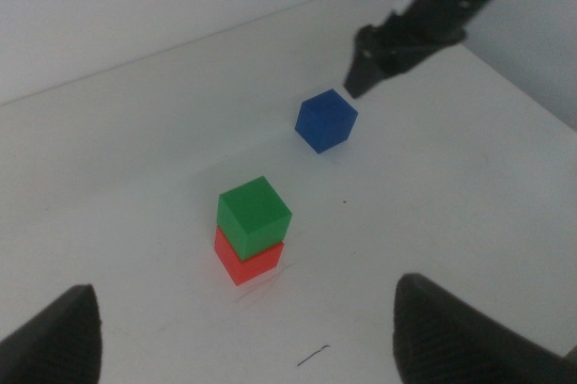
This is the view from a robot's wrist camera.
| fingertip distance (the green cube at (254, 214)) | 32.0 cm |
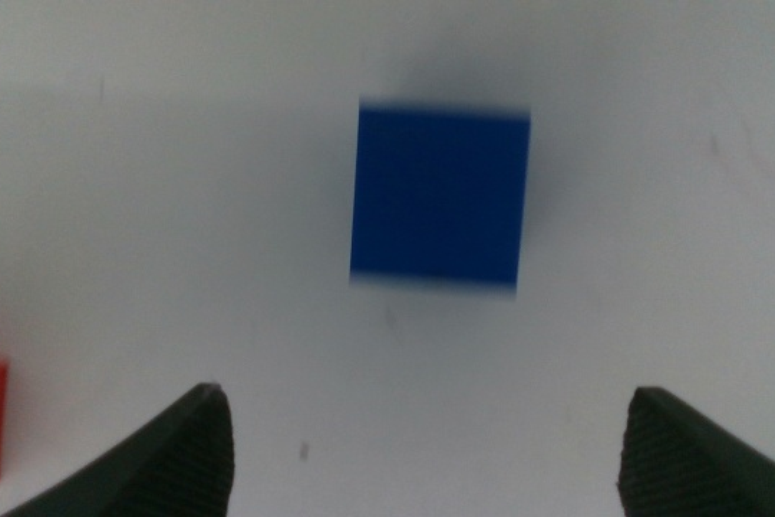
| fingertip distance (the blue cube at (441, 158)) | 9.5 cm |
